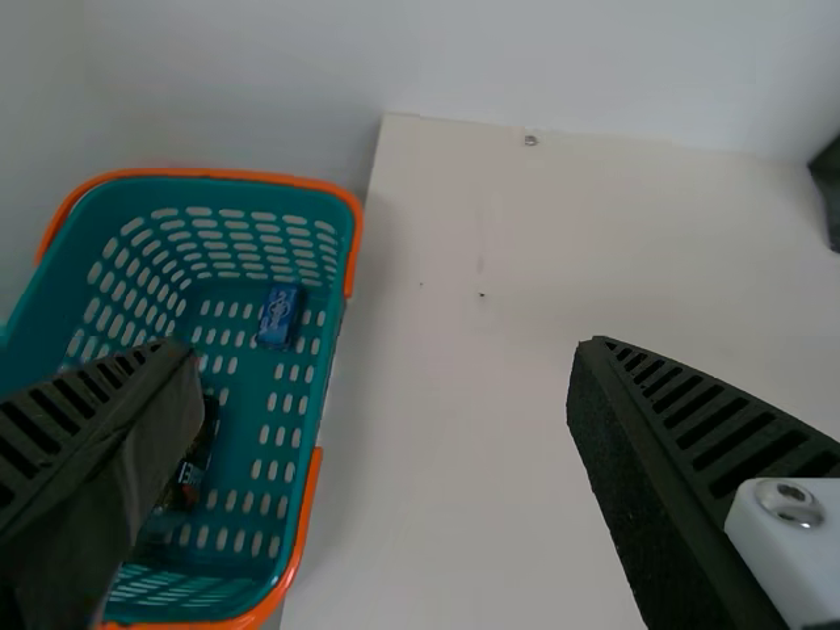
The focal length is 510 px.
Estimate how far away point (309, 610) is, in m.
0.372
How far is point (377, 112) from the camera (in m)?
0.588
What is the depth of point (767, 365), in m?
0.463
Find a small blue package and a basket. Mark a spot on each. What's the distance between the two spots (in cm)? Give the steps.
Small blue package: pixel (281, 307), depth ≈ 60.6 cm
Basket: pixel (159, 252), depth ≈ 55.3 cm
Offset in the image plane ≈ 13.3 cm
Depth offset = 60.6 - 55.3 = 5.3 cm
Straight-line distance = sqrt(offset in the image plane^2 + depth offset^2) = sqrt(13.3^2 + 5.3^2) = 14.3 cm
